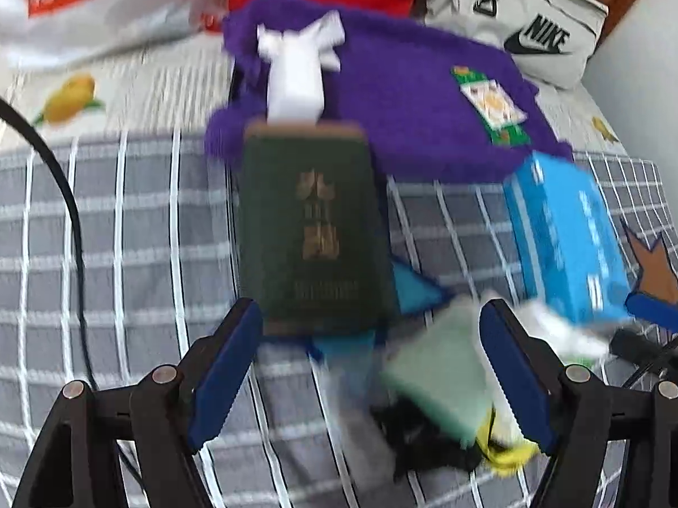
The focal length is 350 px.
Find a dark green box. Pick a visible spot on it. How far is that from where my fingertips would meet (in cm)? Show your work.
Where the fingertips would meet: at (371, 303), depth ≈ 13.1 cm
Dark green box: at (316, 232), depth ≈ 17.2 cm
Forward = object depth − fingertip depth = 17.2 − 13.1 = 4.1 cm
Right of the fingertips ≈ -2.7 cm
Down from the fingertips ≈ -2.5 cm
Total distance = √(forward² + right² + down²) = √(4.1² + (-2.7)² + (-2.5)²) = 5.5 cm
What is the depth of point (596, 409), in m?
0.056
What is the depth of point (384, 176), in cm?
27.3
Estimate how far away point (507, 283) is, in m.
0.270
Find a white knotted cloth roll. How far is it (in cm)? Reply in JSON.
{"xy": [297, 68], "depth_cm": 23.3}
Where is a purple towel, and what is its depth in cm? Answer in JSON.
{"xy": [406, 102], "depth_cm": 33.6}
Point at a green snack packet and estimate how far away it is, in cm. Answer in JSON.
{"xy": [490, 105], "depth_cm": 36.6}
